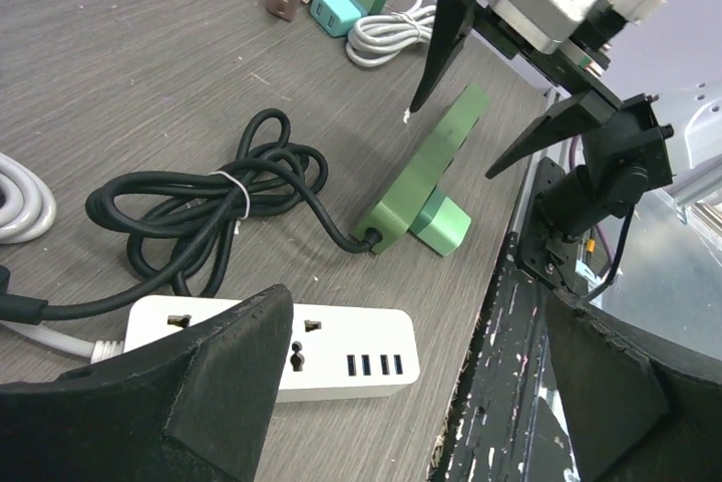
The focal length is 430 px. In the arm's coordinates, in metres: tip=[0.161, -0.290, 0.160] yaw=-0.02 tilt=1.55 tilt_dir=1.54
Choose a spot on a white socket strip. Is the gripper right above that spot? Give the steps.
White socket strip: at (352, 358)
Going straight down, the gripper lands at: (303, 402)
Gap right in the image ≈ 0.020 m
Gap up in the image ≈ 0.025 m
Image right, in the arm's axes = (cos(yaw), sin(yaw)) = (cos(-0.02), sin(-0.02)) = (1.000, -0.020)
Image up, in the arm's axes = (-sin(yaw), cos(yaw)) = (0.020, 1.000)
Move = gap right * image right + gap up * image up = 0.020 * (1.000, -0.020) + 0.025 * (0.020, 1.000) = (0.021, 0.025) m
Goal = tip + move = (0.161, -0.290) + (0.021, 0.025) = (0.182, -0.265) m
Length of the move = sqrt(0.021^2 + 0.025^2) = 0.033 m
Lined up (within 0.02 m)? 0.033 >= 0.02, so no
